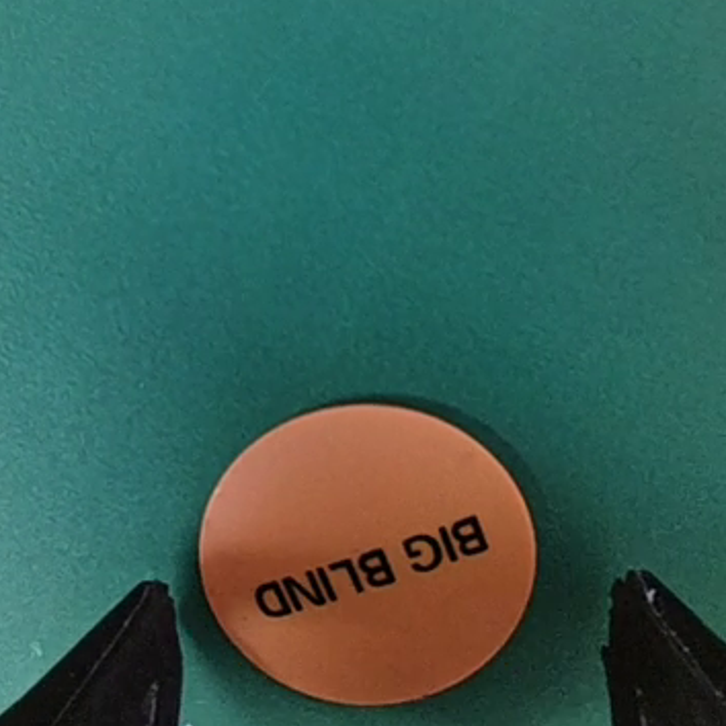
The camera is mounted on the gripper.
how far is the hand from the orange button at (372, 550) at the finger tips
0.5 in
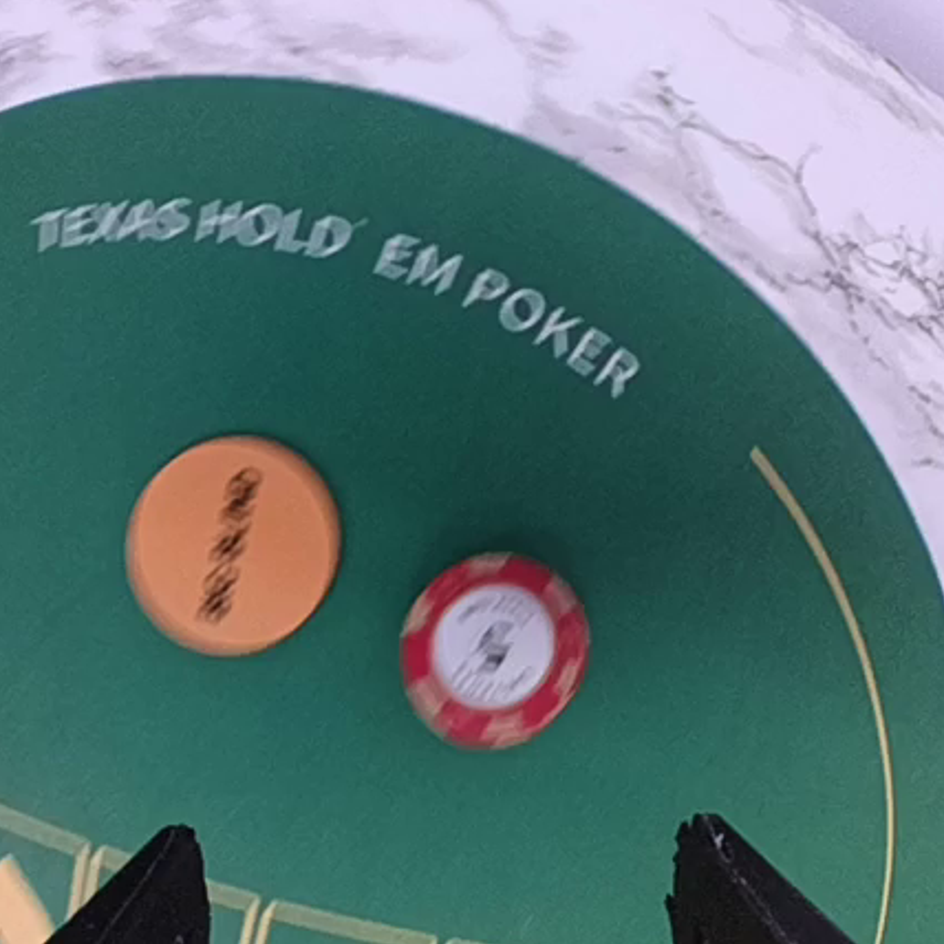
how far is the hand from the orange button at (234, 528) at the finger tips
4.0 in
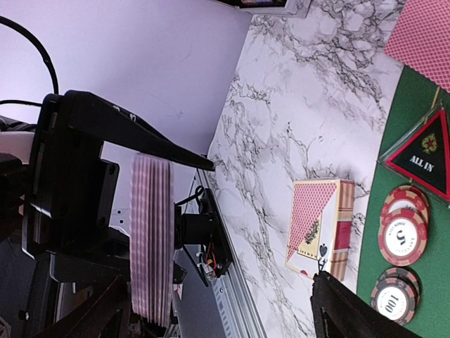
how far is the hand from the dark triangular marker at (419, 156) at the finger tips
5.9 in
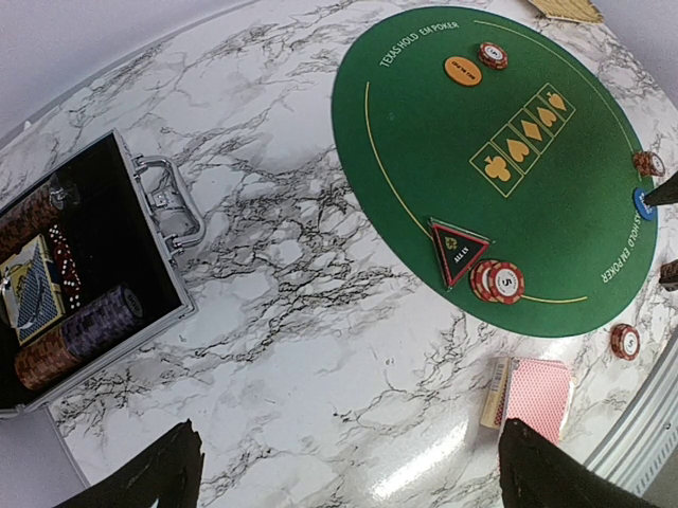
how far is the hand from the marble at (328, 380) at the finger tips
7.9 in
